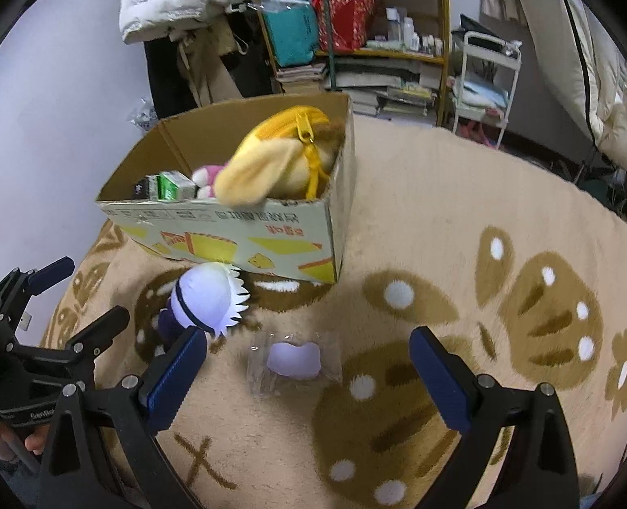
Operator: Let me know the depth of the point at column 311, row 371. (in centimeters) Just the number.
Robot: 17.7
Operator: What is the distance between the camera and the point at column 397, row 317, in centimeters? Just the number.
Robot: 20.2
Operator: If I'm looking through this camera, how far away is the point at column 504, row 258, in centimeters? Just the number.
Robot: 20.8
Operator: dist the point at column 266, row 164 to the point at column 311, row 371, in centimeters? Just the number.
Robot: 14.8
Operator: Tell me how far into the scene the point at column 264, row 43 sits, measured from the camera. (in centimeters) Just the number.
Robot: 79.4
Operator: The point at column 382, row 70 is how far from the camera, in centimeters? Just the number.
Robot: 76.7
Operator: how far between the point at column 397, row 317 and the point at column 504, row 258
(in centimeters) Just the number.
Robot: 13.8
